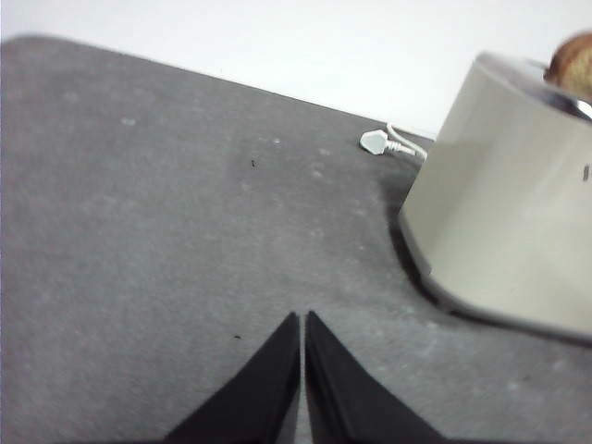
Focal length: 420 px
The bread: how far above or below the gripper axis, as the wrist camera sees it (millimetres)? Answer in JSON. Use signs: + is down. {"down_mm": -68}
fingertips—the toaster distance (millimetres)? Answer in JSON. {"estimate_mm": 223}
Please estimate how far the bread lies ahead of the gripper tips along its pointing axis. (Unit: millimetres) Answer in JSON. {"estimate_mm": 246}
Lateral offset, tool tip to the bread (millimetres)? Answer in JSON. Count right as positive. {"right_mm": 208}
